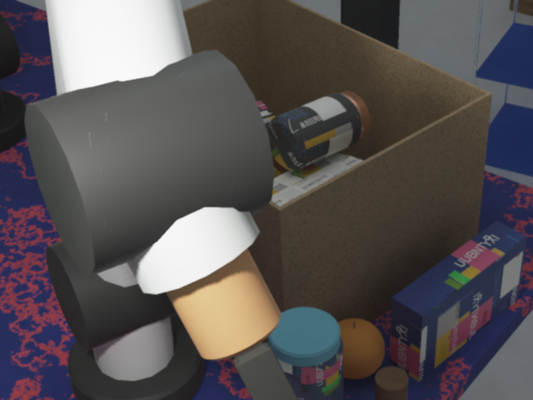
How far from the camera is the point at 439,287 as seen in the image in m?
1.031

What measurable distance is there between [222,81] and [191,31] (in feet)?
2.379

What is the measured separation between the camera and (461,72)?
309.3cm

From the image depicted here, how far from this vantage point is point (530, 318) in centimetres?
221.7

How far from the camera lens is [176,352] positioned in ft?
3.457

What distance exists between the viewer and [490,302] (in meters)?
1.094

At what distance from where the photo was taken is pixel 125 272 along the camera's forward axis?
92.8 cm

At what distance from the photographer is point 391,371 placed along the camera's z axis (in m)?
0.952

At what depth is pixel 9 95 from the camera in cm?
149.7

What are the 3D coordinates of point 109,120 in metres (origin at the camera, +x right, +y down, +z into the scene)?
(-0.087, -0.044, 0.564)

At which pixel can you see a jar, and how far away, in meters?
(310, 352), 0.880 meters

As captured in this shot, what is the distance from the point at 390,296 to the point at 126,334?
0.310 meters

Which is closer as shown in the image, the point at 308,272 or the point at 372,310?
the point at 308,272

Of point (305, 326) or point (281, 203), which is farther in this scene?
point (281, 203)

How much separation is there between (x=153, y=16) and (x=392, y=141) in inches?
26.25

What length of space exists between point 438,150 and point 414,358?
0.218 m

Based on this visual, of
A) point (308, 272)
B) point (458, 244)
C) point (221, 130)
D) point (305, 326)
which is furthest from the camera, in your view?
point (458, 244)

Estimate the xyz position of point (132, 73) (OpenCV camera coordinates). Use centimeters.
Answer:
(-7.9, -7.4, 59.4)
